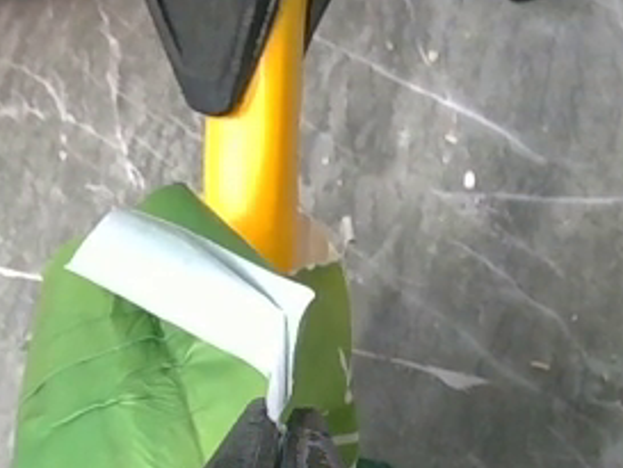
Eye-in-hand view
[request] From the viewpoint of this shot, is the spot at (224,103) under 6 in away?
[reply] Nope.
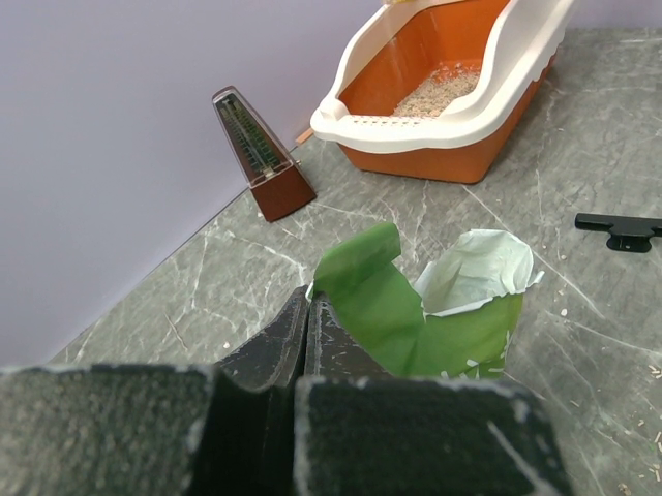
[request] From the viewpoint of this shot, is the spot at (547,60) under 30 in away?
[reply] Yep.
